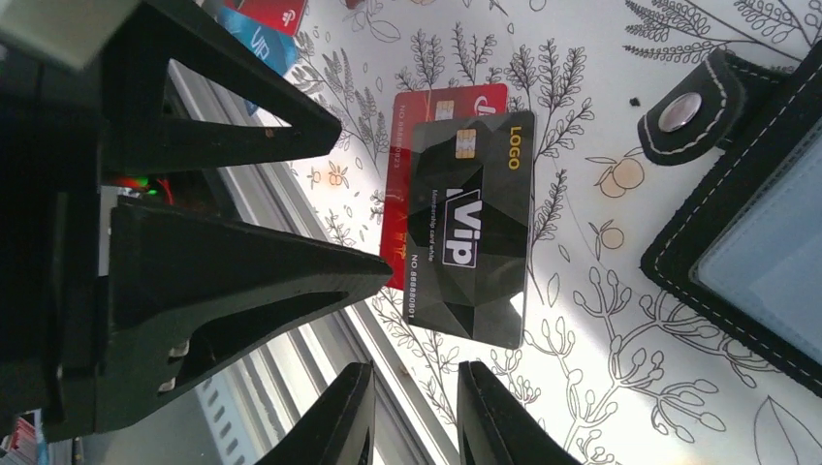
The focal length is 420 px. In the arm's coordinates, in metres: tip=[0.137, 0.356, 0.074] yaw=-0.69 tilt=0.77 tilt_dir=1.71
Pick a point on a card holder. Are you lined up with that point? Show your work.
Card holder: pixel (772, 128)
Spot straight below the gripper: (531, 338)
Gap right in the image ≈ 0.067 m
Gap up in the image ≈ 0.060 m
Image right, in the arm's axes = (cos(yaw), sin(yaw)) = (cos(-0.69), sin(-0.69)) = (0.771, -0.637)
Image up, in the arm's axes = (-sin(yaw), cos(yaw)) = (0.637, 0.771)
Move = gap right × image right + gap up × image up = 0.067 × (0.771, -0.637) + 0.060 × (0.637, 0.771) = (0.090, 0.004) m
Goal = tip + move = (0.137, 0.356) + (0.090, 0.004) = (0.227, 0.360) m
Distance to move = √(0.090² + 0.004²) = 0.090 m
Lined up (within 0.02 m)? 0.090 ≥ 0.02, so no
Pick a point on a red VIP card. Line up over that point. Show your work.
Red VIP card: pixel (458, 102)
Spot straight below the gripper: (531, 338)
Gap right in the image ≈ -0.026 m
Gap up in the image ≈ 0.090 m
Image right, in the arm's axes = (cos(yaw), sin(yaw)) = (cos(-0.69), sin(-0.69)) = (0.771, -0.637)
Image up, in the arm's axes = (-sin(yaw), cos(yaw)) = (0.637, 0.771)
Move = gap right × image right + gap up × image up = -0.026 × (0.771, -0.637) + 0.090 × (0.637, 0.771) = (0.037, 0.086) m
Goal = tip + move = (0.137, 0.356) + (0.037, 0.086) = (0.174, 0.442) m
Distance to move = √(0.037² + 0.086²) = 0.094 m
Lined up already (within 0.02 m)? 0.094 ≥ 0.02, so no
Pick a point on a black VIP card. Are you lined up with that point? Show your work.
Black VIP card: pixel (472, 154)
Spot straight below the gripper: (531, 338)
Gap right in the image ≈ -0.020 m
Gap up in the image ≈ 0.068 m
Image right, in the arm's axes = (cos(yaw), sin(yaw)) = (cos(-0.69), sin(-0.69)) = (0.771, -0.637)
Image up, in the arm's axes = (-sin(yaw), cos(yaw)) = (0.637, 0.771)
Move = gap right × image right + gap up × image up = -0.020 × (0.771, -0.637) + 0.068 × (0.637, 0.771) = (0.028, 0.065) m
Goal = tip + move = (0.137, 0.356) + (0.028, 0.065) = (0.165, 0.421) m
Distance to move = √(0.028² + 0.065²) = 0.071 m
Lined up (within 0.02 m)? 0.071 ≥ 0.02, so no
